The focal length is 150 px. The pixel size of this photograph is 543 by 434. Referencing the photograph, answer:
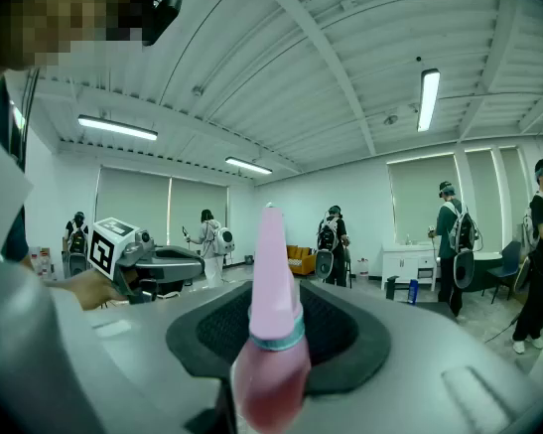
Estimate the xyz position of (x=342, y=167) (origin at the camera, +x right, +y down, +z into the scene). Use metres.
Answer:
(1.816, -1.252, 3.455)

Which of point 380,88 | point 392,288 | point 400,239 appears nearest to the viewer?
point 392,288

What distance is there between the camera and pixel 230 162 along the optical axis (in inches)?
109.14

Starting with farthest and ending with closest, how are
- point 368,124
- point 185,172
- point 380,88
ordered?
point 185,172, point 368,124, point 380,88

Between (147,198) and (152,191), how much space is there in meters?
0.216

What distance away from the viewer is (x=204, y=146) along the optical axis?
2.802 metres

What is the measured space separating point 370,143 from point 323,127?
3.282 ft

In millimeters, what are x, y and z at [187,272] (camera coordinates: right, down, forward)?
(-141, 94, 228)

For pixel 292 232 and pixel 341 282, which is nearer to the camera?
pixel 341 282

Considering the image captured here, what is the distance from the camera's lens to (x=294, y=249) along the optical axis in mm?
4213

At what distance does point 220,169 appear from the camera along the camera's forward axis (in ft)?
13.889

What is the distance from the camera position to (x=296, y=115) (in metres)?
1.977

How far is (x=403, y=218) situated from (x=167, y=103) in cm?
470.1

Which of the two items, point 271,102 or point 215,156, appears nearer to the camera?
point 271,102

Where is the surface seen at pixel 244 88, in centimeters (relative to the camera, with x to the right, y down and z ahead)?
(-33.9, -154.0, 144.9)

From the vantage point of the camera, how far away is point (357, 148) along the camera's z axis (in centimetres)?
290.0

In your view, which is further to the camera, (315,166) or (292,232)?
(292,232)

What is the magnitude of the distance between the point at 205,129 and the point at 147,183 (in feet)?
7.821

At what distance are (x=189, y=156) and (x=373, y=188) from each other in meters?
4.430

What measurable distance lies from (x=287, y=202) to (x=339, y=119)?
9.447ft

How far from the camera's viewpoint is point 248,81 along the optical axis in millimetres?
1343

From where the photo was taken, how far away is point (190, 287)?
288.4cm

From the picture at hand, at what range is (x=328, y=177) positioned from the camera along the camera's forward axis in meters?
3.728
